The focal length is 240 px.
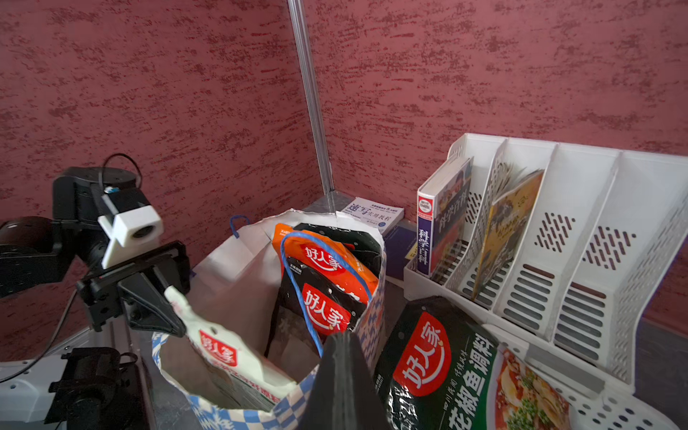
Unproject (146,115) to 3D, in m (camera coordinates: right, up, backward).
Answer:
(-0.456, 0.208, -0.568)

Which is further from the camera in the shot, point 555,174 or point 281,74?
point 281,74

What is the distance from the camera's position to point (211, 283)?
0.34m

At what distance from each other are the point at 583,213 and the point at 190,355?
0.67 m

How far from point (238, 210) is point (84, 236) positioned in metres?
0.49

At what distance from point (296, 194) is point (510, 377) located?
0.78 meters

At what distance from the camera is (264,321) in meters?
0.43

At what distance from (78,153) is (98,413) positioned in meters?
0.47

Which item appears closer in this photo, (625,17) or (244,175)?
(625,17)

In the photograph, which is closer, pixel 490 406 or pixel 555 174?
pixel 490 406

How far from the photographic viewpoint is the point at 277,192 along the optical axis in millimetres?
879

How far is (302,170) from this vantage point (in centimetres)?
92.5

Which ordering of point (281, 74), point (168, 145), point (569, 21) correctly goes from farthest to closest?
point (281, 74) > point (168, 145) > point (569, 21)

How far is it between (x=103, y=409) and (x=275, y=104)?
74.1 centimetres

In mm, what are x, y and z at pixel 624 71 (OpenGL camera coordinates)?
(415, 189, -350)

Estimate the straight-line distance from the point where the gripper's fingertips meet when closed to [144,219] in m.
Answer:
0.24

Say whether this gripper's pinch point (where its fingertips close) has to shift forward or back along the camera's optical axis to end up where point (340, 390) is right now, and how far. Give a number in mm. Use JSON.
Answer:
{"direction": "back", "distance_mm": 29}

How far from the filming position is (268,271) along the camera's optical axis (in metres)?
0.43

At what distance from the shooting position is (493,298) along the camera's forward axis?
506 mm

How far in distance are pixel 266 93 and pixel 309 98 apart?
155 mm

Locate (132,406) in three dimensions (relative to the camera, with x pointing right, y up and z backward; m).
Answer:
(-0.366, -0.324, -0.426)

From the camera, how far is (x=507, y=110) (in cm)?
47.1

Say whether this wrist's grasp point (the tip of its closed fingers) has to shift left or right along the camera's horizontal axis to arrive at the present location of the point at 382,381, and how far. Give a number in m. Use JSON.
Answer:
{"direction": "right", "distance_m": 0.055}

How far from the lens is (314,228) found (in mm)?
382

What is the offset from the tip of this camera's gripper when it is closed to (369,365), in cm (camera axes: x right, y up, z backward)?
(3.9, -13.7, -21.8)

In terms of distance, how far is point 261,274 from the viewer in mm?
417

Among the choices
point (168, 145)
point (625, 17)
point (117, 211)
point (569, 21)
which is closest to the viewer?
point (117, 211)
